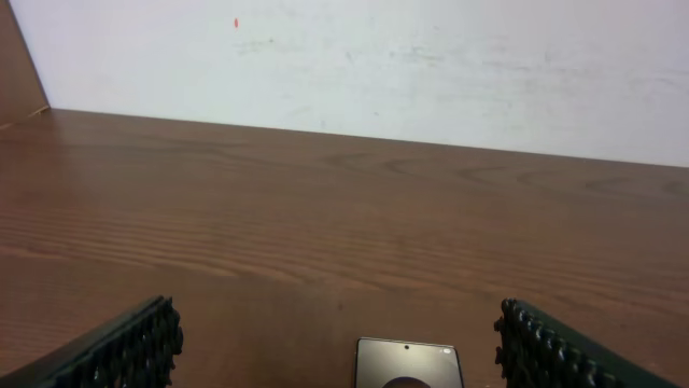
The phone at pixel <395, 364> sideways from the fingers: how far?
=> Best guess: 36 millimetres right.
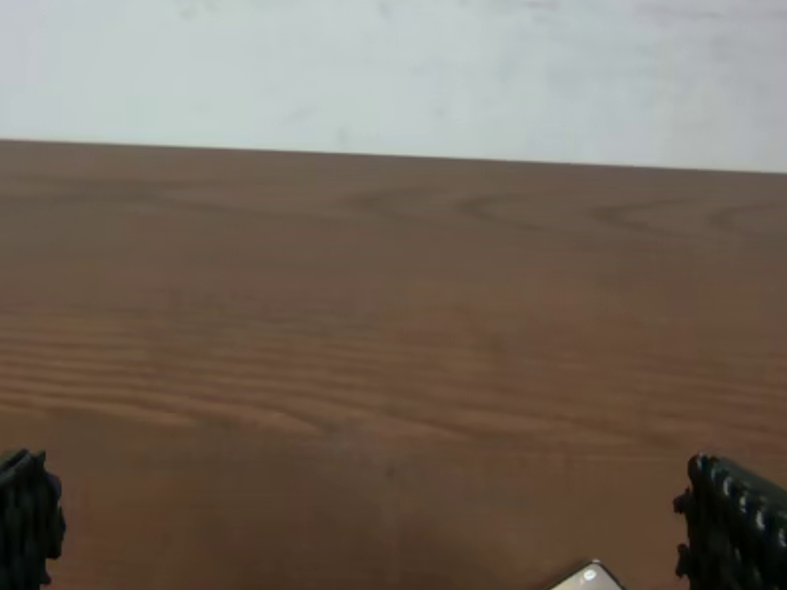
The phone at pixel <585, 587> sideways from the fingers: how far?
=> Best guess: 77 millimetres right.
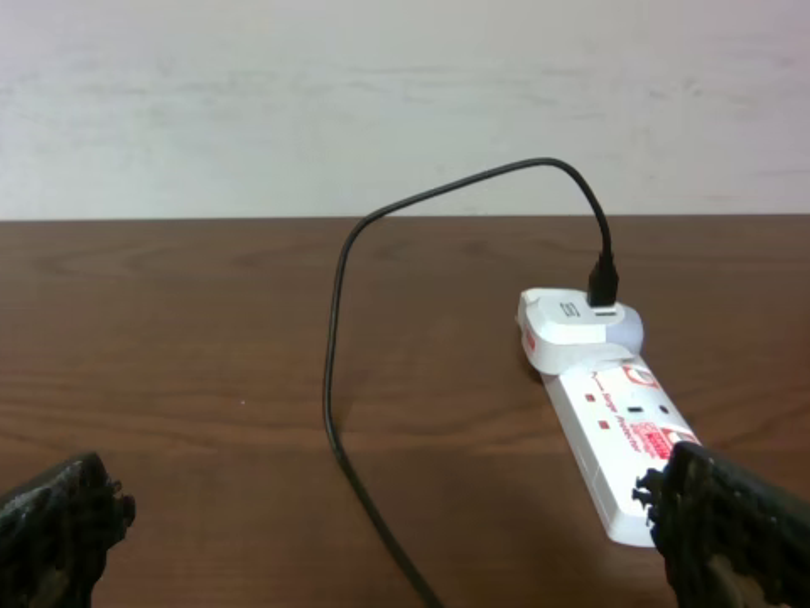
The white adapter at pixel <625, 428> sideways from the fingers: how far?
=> Best guess: 134 millimetres right.
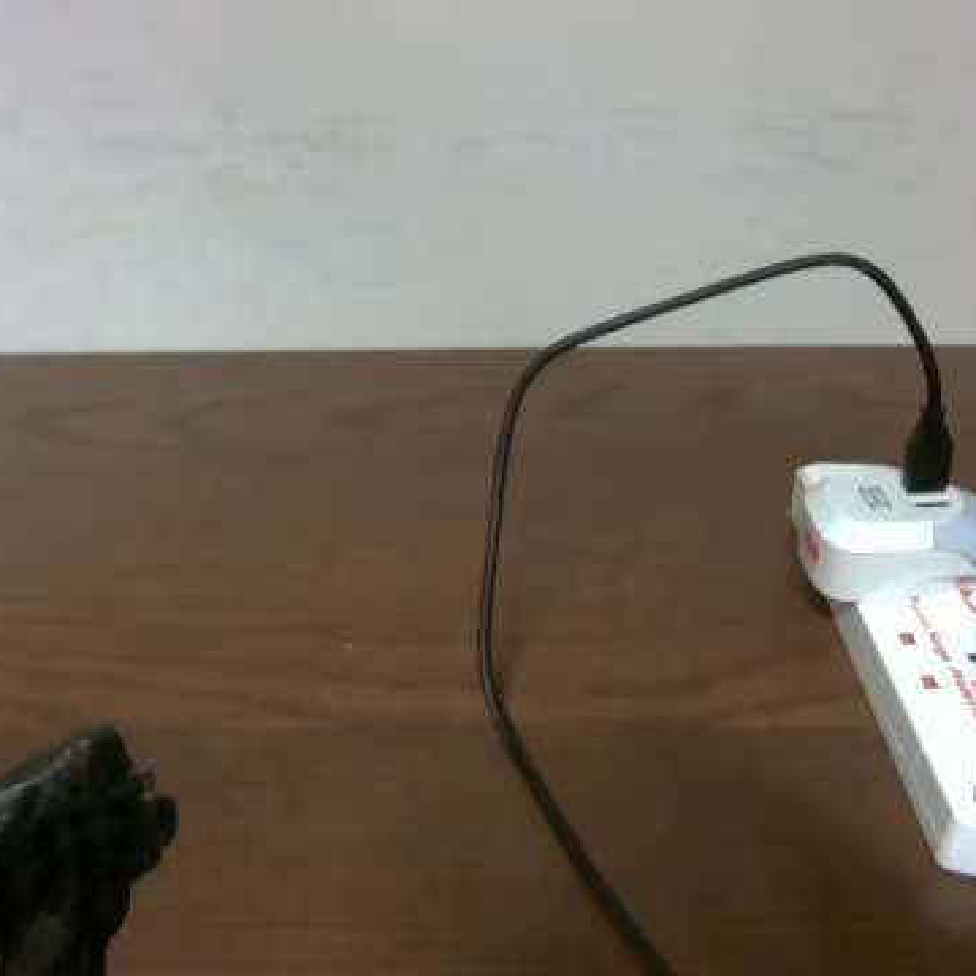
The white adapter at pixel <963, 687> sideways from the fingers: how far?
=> Best guess: 134 millimetres right.
